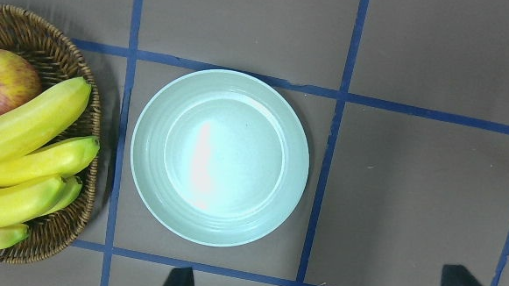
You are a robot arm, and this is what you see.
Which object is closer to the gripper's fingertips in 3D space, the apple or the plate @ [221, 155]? plate
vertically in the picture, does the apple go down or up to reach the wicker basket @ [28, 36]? up
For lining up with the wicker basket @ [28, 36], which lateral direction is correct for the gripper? left
